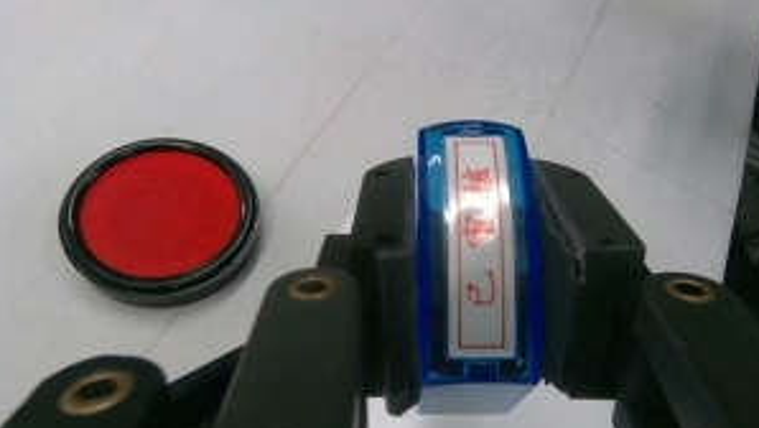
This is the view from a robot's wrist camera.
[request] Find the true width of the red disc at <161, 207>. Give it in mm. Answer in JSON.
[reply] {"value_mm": 56}
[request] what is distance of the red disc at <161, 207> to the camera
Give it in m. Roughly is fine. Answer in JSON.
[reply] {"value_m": 0.21}
